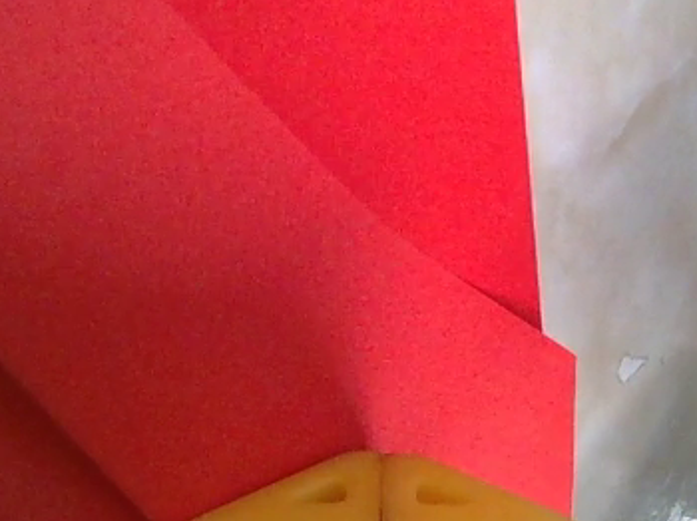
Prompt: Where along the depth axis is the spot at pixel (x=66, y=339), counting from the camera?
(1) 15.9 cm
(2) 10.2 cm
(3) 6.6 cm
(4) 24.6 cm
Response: 3

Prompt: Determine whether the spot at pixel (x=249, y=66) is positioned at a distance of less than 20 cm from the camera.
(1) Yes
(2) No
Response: 1

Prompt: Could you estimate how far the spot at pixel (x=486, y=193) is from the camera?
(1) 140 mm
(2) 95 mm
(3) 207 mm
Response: 2

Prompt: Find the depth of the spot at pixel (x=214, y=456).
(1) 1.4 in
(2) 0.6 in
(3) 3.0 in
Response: 3

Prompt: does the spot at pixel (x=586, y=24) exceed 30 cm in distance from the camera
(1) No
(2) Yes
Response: 1

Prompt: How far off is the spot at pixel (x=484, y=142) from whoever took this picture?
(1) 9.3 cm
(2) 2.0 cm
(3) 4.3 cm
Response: 1

